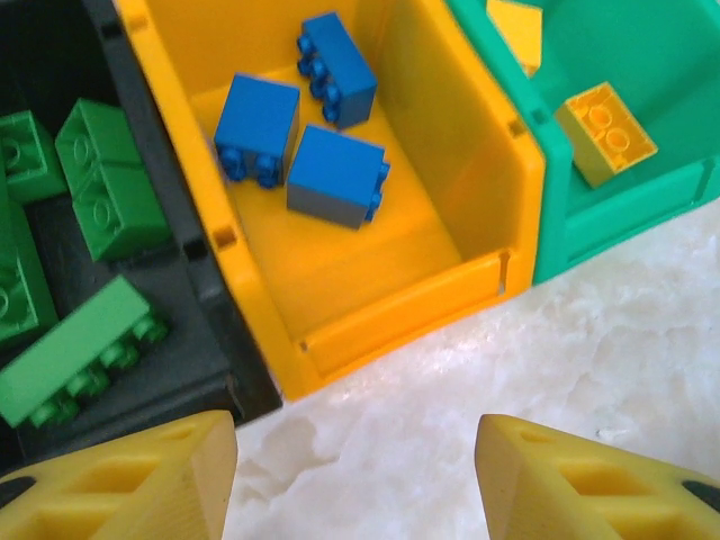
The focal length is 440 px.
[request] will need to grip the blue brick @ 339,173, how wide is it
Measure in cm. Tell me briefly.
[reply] Best guess: 4.2 centimeters.
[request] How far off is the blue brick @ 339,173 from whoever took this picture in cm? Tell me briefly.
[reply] The depth is 20.1 centimeters.
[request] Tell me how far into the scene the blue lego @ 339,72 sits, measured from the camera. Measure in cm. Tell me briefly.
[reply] Roughly 21.5 centimeters.
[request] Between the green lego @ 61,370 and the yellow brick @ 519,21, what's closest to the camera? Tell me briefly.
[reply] Pretty sure it's the green lego.
